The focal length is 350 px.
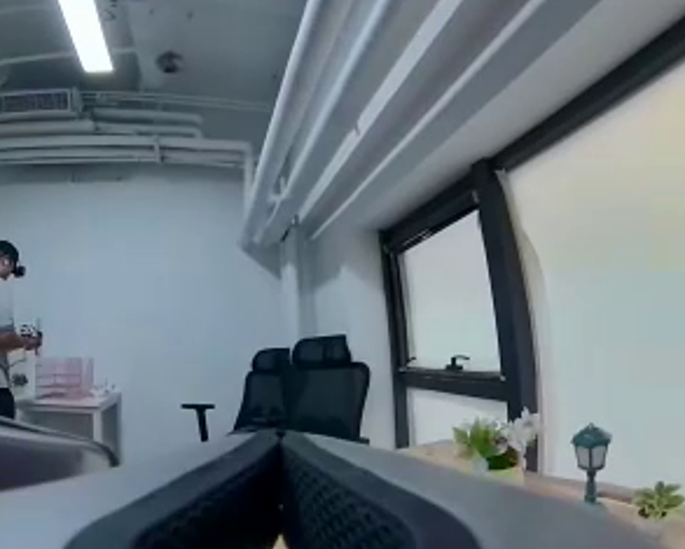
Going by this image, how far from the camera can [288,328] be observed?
2.612 m

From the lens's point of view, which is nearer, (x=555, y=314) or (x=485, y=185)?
(x=555, y=314)

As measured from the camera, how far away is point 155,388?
8.089 feet

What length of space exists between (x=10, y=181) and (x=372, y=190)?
3.246m

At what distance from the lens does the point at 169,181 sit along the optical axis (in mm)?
2859

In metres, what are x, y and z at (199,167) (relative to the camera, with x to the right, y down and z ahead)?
(-1.309, -1.007, 2.985)

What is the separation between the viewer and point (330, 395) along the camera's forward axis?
181.8 cm

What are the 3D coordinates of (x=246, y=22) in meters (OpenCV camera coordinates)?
(-0.619, -1.773, 2.052)

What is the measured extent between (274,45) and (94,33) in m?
1.311

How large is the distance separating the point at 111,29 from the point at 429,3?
234.3 cm

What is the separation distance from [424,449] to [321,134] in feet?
4.196

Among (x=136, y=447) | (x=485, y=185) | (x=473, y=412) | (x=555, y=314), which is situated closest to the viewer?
(x=555, y=314)

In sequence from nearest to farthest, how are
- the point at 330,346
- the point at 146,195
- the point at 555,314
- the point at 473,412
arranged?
the point at 555,314
the point at 473,412
the point at 330,346
the point at 146,195

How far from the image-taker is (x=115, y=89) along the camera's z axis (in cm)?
238.2

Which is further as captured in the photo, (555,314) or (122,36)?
(122,36)

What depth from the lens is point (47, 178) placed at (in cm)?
244.4

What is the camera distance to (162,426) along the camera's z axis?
2.430 m

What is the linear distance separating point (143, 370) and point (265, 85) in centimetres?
258.2

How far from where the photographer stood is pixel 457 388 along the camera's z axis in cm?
159.4

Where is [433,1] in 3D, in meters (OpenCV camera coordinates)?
(0.269, -0.725, 0.796)

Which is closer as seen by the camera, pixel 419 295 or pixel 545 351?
pixel 545 351

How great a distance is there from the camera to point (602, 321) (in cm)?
100.3

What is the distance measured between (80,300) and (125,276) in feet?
1.394
